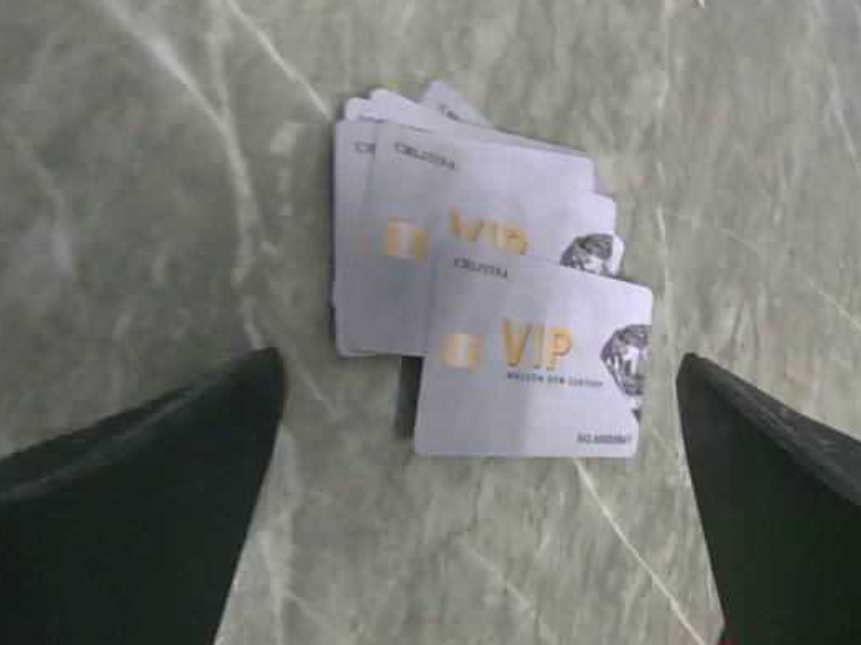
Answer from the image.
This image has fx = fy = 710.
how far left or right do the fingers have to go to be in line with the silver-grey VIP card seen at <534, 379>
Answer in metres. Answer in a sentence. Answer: With respect to the gripper tips, the lateral displacement of the silver-grey VIP card seen at <534, 379> is 0.014 m to the right.
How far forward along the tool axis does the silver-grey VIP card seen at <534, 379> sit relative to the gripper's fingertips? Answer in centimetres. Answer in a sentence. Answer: The fingertips would draw even with the silver-grey VIP card seen at <534, 379> after a forward move of 2.6 cm.
